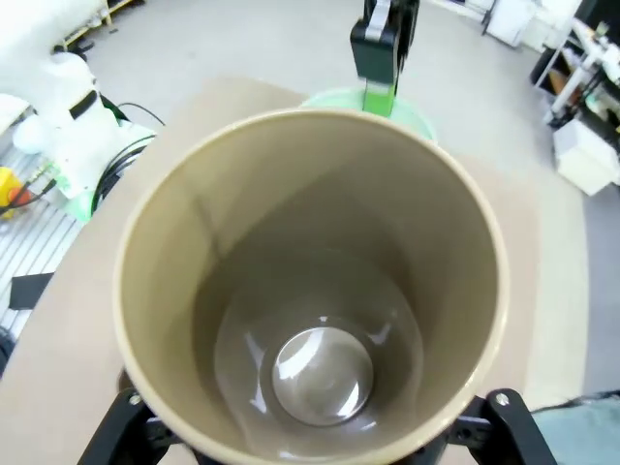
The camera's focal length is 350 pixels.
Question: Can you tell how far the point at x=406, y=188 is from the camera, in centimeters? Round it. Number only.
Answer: 10

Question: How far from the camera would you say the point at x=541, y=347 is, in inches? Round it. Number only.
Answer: 51

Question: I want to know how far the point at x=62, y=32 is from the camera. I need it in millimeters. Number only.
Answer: 335

